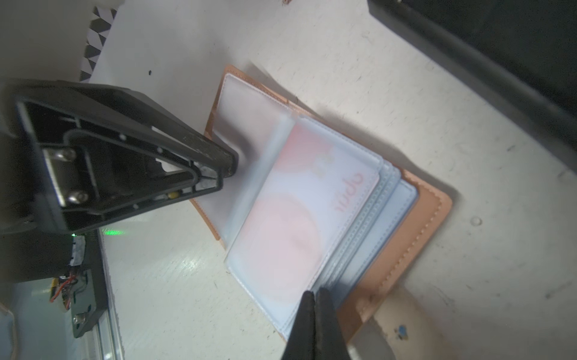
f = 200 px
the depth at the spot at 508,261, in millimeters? about 73 millimeters
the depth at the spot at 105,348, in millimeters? about 214 millimeters
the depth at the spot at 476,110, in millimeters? about 83 millimeters
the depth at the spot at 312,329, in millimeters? about 71 millimeters
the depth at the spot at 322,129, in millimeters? about 101 millimeters
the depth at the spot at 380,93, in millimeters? about 102 millimeters
